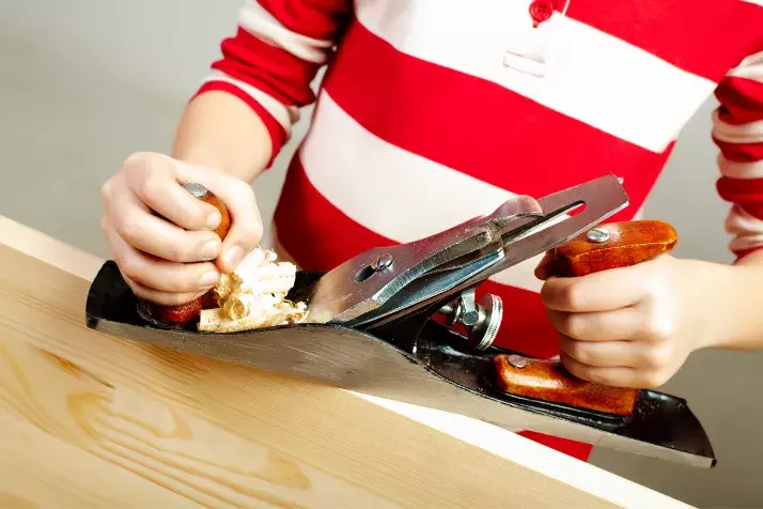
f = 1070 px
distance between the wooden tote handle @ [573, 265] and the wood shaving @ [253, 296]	6.9 inches
